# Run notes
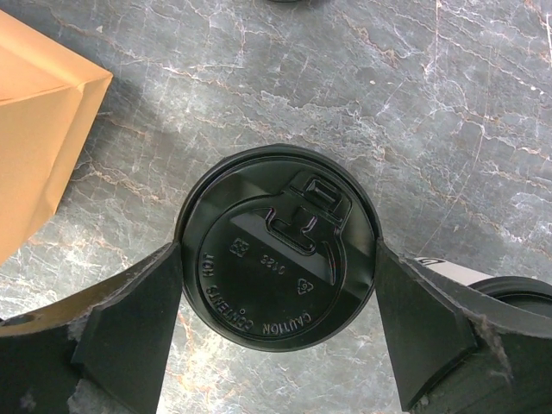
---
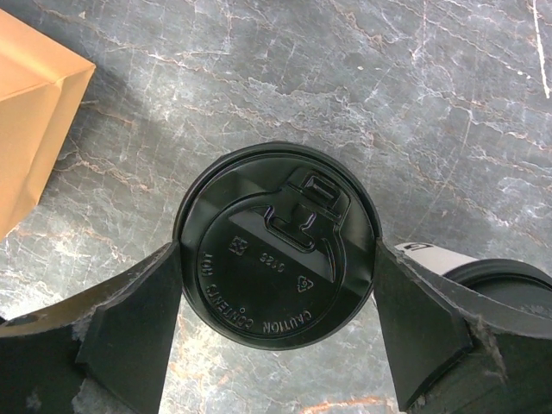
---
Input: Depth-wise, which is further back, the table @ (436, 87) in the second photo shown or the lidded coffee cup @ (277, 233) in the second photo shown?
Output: I'd go with the table.
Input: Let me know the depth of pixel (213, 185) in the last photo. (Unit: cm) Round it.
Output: Looks like 14 cm.
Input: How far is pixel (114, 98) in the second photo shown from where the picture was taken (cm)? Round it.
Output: 26 cm, roughly.
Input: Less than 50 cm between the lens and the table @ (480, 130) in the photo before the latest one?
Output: Yes.
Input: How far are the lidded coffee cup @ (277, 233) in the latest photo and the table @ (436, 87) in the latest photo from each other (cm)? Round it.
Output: That's roughly 19 cm.
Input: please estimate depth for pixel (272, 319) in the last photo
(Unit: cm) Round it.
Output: About 15 cm from the camera.
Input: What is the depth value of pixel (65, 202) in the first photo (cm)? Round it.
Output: It's 27 cm away.
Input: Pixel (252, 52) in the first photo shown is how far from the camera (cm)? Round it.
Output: Approximately 26 cm.
